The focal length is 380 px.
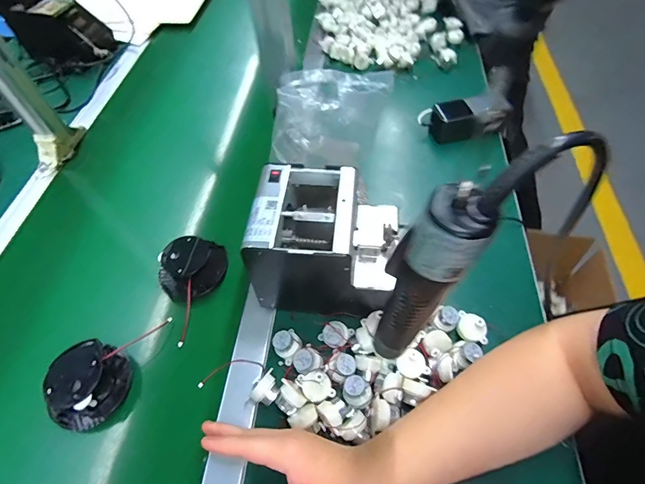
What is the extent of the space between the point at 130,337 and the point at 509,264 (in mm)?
765

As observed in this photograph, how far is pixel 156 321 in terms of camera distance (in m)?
0.873

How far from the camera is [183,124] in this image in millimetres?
955

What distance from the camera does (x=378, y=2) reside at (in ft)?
2.998

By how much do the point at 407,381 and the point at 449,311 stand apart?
0.325ft

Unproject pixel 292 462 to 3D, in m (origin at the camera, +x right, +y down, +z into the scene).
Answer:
(-0.026, 0.196, 0.336)

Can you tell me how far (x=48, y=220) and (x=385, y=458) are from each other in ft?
2.486

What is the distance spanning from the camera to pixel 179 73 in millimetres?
930

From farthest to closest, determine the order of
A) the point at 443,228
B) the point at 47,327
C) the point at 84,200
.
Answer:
the point at 84,200
the point at 47,327
the point at 443,228

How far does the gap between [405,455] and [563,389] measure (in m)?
0.163

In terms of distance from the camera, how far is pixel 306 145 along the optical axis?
1.737 feet

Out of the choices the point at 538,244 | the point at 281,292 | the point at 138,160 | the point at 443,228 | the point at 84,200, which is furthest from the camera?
the point at 538,244

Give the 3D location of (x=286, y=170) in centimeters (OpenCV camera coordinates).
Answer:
(-4.3, -8.5, 45.1)

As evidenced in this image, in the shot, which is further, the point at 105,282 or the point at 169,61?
the point at 169,61

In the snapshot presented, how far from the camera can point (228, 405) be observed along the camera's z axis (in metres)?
0.453

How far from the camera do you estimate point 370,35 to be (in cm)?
83.9

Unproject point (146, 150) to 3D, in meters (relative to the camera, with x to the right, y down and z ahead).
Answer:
(-0.426, -0.221, 0.914)

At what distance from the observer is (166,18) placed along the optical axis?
0.970 m

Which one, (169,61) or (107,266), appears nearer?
(107,266)

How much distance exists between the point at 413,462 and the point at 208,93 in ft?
2.981

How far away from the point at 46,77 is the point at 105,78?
127 mm

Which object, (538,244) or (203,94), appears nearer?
(203,94)

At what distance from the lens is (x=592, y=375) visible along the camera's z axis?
13.98 inches
